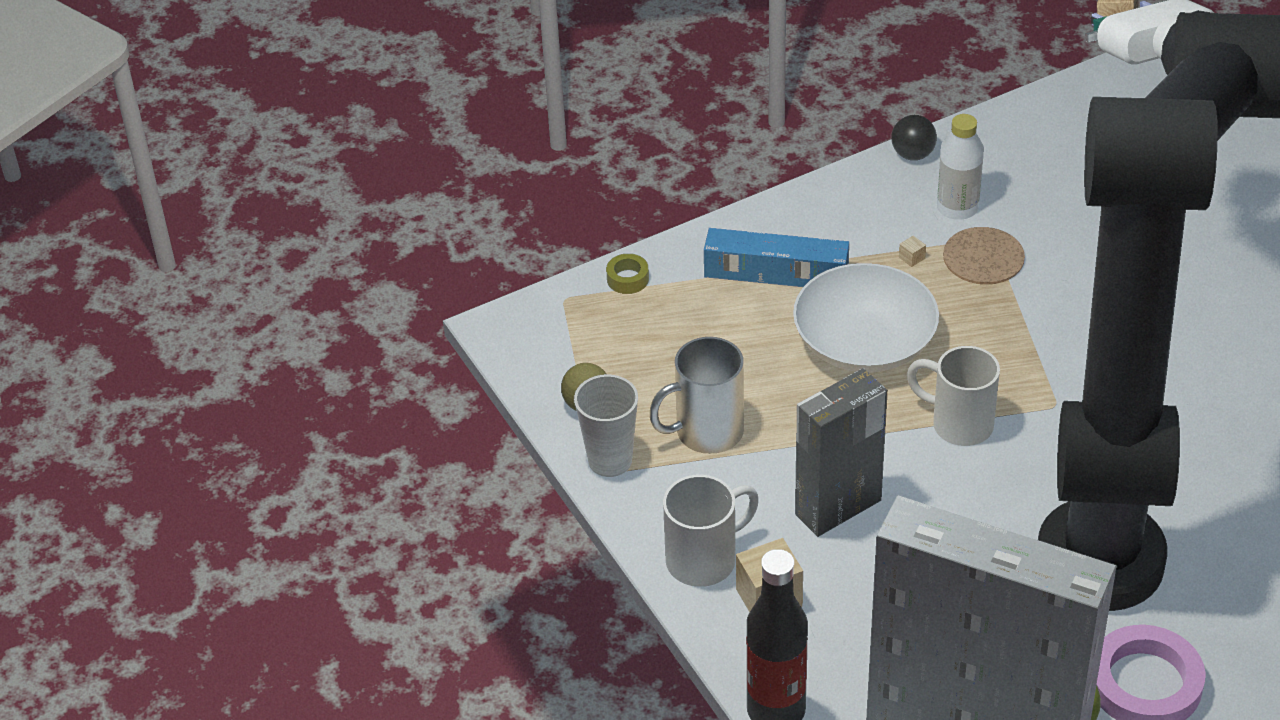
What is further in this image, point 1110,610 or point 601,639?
point 601,639

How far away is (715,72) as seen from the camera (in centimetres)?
429.3

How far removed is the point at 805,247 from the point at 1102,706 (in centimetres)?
69.4

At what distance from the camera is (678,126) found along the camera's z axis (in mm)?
4194

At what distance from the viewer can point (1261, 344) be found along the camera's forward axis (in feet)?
9.136

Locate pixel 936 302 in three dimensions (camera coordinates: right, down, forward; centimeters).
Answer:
(34.9, -6.8, 284.9)

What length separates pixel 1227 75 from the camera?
234.9 cm

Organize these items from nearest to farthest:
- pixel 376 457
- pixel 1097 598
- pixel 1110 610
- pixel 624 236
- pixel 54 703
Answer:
1. pixel 1097 598
2. pixel 1110 610
3. pixel 54 703
4. pixel 376 457
5. pixel 624 236

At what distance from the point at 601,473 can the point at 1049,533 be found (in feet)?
1.617

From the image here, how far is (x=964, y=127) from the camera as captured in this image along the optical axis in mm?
2864

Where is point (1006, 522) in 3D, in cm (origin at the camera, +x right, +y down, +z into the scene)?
(39.5, 17.5, 261.2)

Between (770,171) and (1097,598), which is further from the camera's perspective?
(770,171)

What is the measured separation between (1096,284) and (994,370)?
0.335 meters

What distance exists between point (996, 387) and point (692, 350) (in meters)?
0.335

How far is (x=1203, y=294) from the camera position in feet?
9.333

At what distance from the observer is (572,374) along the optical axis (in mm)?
2713

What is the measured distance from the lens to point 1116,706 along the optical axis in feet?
7.917

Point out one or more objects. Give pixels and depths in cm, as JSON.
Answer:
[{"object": "block", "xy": [912, 251], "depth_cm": 287.9}]
